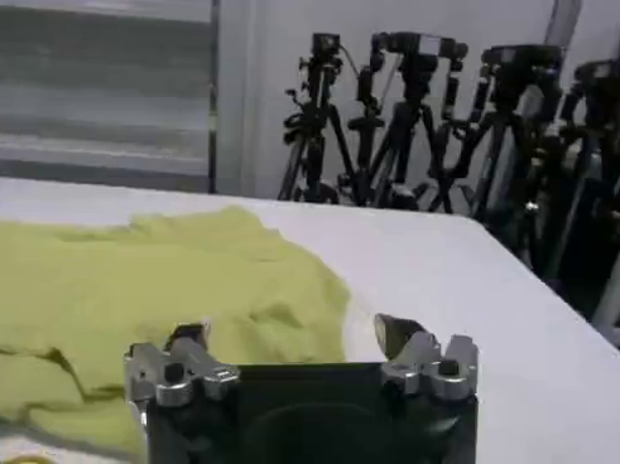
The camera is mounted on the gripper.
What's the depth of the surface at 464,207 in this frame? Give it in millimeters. It's roughly 1452 mm from the lens.
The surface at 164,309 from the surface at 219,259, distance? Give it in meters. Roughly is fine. Estimated: 0.10 m.
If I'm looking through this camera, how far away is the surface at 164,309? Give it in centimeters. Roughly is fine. I'd say 34 cm.
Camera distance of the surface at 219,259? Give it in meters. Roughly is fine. 0.44 m from the camera.
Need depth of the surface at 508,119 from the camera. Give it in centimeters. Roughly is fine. The depth is 119 cm.
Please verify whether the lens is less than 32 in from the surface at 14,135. No.
